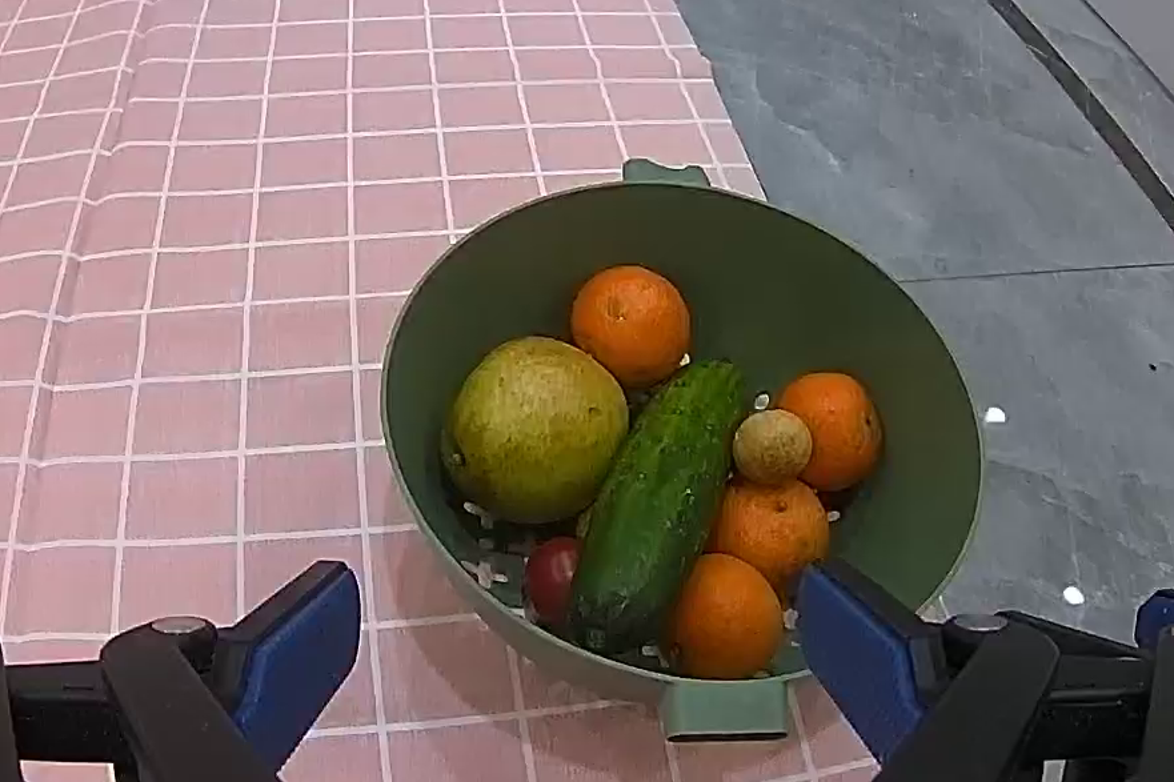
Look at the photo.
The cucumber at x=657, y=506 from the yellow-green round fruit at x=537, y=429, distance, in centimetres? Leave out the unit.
4.9
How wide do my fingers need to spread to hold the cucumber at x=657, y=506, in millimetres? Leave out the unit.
36
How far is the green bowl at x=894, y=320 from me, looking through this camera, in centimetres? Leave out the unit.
35.6
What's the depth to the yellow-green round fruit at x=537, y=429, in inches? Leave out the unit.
12.8
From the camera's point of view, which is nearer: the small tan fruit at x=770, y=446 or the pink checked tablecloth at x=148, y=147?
small tan fruit
